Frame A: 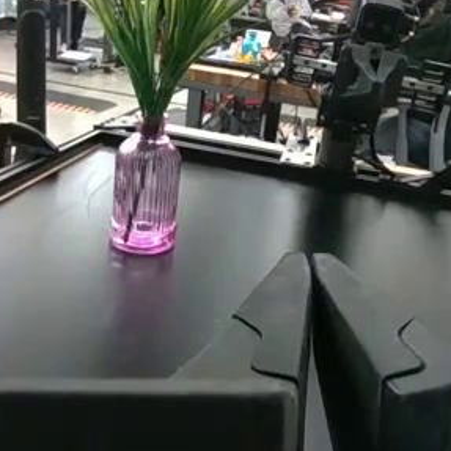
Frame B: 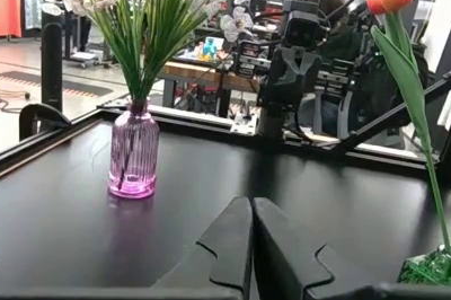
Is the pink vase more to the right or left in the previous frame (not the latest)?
Left
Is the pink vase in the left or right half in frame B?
Left
